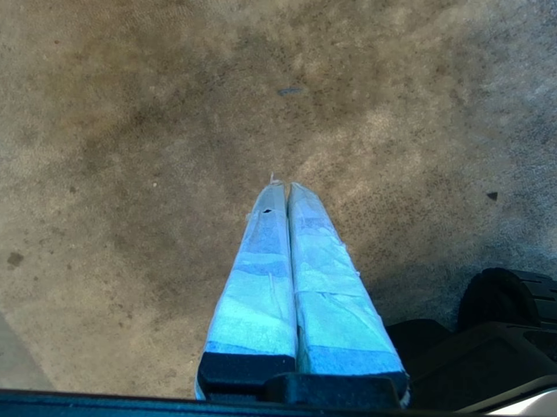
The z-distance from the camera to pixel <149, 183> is 46.8 cm.
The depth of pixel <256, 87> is 44.3 cm.
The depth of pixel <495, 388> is 30.4 cm.
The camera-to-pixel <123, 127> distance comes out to 44.7 cm.
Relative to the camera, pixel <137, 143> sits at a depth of 45.3 cm.
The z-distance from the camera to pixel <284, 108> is 45.2 cm.
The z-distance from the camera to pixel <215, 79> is 43.8 cm.
